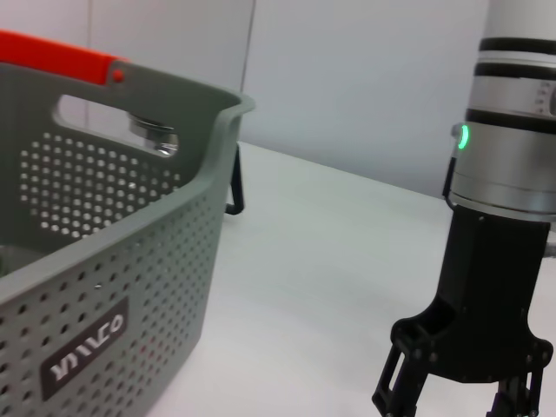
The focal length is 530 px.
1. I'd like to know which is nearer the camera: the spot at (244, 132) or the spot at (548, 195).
The spot at (548, 195)
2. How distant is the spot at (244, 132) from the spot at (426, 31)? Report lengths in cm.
34.5 cm
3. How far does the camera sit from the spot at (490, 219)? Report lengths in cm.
26.3 cm
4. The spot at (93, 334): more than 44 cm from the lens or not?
Nope
